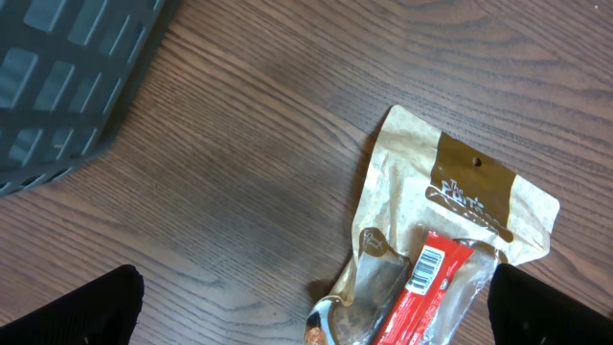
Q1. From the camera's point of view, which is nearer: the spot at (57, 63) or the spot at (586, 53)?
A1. Going with the spot at (57, 63).

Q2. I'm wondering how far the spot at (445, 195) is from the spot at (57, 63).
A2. Roughly 23.0 cm.

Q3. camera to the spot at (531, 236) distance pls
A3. Looks like 22.6 cm.

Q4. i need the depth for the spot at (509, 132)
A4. The camera is 24.1 cm from the spot at (509, 132).

